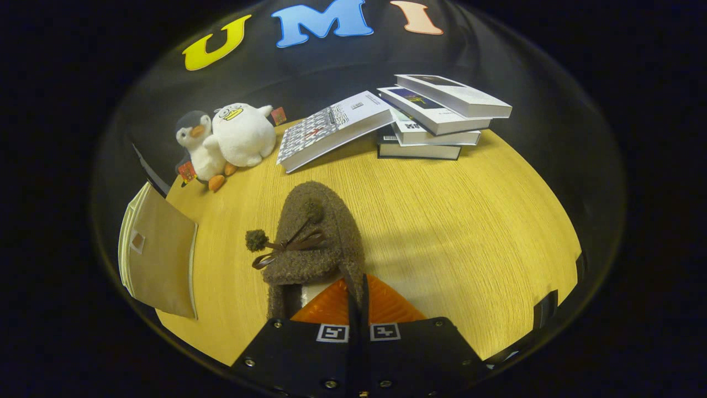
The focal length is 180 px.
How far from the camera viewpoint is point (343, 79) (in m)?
0.510

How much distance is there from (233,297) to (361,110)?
44.3 centimetres

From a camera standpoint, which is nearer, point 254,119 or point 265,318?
point 265,318

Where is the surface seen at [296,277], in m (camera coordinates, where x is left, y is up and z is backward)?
(0.047, -0.062, -0.123)

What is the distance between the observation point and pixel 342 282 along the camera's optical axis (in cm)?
13.1

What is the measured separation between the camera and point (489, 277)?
177 mm

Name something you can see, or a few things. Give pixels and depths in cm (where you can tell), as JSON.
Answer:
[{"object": "table", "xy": [469, 232], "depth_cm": 22.1}, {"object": "brown fuzzy slipper", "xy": [315, 237]}, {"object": "beige storage box", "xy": [160, 257]}]

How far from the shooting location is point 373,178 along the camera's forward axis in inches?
11.85

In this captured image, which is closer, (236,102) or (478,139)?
(478,139)

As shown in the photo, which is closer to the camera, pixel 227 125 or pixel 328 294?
pixel 328 294

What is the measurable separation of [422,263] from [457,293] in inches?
2.64

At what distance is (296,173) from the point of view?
0.335 metres

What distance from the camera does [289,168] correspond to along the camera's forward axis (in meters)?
0.329

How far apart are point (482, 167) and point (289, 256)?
1.217 feet

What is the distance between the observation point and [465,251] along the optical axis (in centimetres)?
20.6

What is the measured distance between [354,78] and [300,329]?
761 mm

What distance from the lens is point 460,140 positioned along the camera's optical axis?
280mm

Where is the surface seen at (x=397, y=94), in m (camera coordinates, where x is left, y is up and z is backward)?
(-0.089, 0.290, -0.329)
